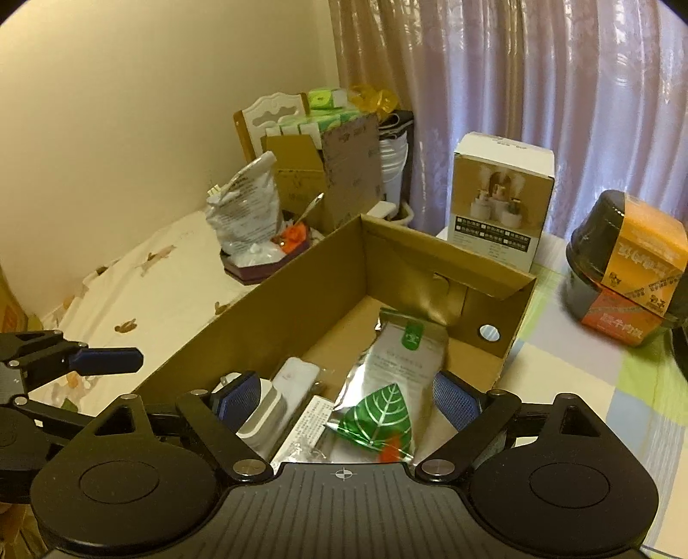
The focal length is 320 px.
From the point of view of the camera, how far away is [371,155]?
117.3 cm

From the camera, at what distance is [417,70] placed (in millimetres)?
1165

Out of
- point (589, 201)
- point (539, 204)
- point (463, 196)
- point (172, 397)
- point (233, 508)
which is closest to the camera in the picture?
point (233, 508)

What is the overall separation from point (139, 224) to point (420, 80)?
1.426 m

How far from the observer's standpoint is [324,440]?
26.5cm

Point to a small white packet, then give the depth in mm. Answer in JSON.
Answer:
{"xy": [295, 372], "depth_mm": 313}

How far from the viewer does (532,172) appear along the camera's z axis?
1.016 feet

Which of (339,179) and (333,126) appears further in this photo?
(339,179)

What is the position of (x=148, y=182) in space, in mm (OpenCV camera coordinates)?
(-850, -511, 1156)

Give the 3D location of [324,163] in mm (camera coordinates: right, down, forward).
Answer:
(-57, -421, 942)

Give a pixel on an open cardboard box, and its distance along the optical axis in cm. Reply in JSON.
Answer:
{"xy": [310, 284], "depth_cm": 33.9}

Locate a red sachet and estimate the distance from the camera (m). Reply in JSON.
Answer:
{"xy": [394, 449], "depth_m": 0.245}

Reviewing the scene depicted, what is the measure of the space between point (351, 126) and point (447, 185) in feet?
2.183

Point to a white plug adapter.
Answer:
[262,413]

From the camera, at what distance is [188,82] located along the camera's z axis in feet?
3.442

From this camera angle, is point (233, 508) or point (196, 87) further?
point (196, 87)

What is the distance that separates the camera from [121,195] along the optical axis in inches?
42.82

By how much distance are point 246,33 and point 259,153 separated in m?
0.703

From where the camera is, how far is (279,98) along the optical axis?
44.40 inches

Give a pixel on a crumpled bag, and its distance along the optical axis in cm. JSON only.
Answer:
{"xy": [258, 241], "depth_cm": 99.7}

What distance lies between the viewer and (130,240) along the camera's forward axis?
1.212m

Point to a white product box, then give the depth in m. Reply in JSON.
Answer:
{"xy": [501, 198], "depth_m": 0.352}

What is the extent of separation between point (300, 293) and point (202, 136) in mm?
1313
